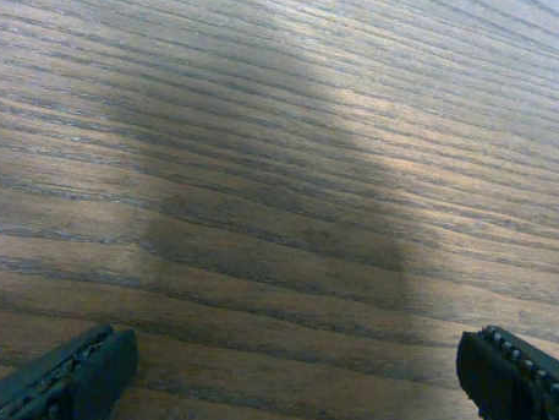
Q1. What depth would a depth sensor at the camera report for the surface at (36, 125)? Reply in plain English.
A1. The distance from the camera to the surface at (36, 125) is 4.6 in.

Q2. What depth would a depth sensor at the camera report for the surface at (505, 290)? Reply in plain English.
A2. The distance from the camera to the surface at (505, 290) is 5.6 in.

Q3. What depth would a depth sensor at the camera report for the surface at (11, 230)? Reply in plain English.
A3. The distance from the camera to the surface at (11, 230) is 4.2 in.

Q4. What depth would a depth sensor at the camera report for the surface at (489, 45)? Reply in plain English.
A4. The distance from the camera to the surface at (489, 45) is 7.2 in.

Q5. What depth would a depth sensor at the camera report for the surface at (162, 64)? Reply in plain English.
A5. The distance from the camera to the surface at (162, 64) is 5.3 in.

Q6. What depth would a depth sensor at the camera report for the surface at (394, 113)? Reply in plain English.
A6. The distance from the camera to the surface at (394, 113) is 6.1 in.

